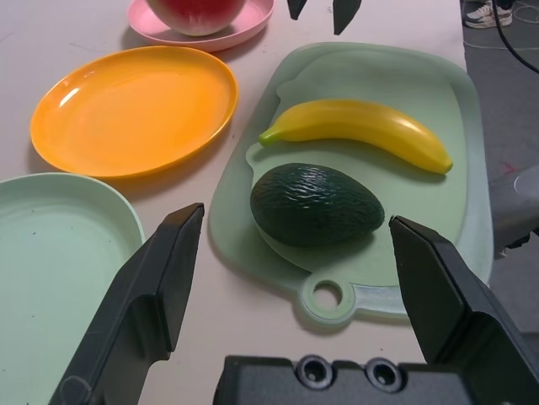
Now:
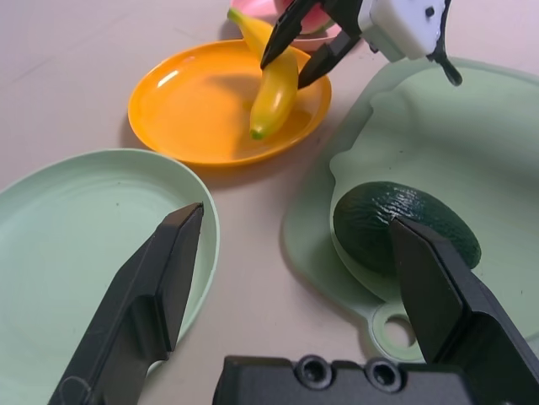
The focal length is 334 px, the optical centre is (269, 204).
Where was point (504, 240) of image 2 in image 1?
[403, 197]
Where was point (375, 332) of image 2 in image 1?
[305, 301]
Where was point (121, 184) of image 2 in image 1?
[35, 212]
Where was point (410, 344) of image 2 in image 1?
[337, 305]
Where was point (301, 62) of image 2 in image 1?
[207, 64]
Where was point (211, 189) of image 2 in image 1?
[132, 200]
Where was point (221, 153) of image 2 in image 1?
[138, 163]
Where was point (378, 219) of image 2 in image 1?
[287, 198]
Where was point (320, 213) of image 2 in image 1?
[243, 204]
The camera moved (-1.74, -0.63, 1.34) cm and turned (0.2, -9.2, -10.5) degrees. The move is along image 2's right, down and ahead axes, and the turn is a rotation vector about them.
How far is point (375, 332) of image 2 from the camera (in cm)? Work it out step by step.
Match in image 1: (305, 301)
Lens distortion: small
Corrected for the turn = (305, 301) rotated by (-0.2, 9.2, 10.5) degrees = (341, 315)
Parallax in x = 341 - 375 = -34 px
Pixels from centre = 341 - 269 = 72 px
Depth = (focal length × move right - pixels from centre × move ahead) / parallax = (334 × (-1.74) - 72 × 1.34) / (-34) = (-581.16 - 96.48) / (-34) = -677.64 / (-34) = 19.9 cm
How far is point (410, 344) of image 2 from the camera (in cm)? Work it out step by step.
Match in image 1: (337, 305)
Lens distortion: small
Corrected for the turn = (337, 305) rotated by (-0.2, 9.2, 10.5) degrees = (374, 327)
Parallax in x = 374 - 410 = -36 px
Pixels from centre = 374 - 269 = 105 px
Depth = (focal length × move right - pixels from centre × move ahead) / parallax = (334 × (-1.74) - 105 × 1.34) / (-36) = (-581.16 - 140.7) / (-36) = -721.86 / (-36) = 20.1 cm
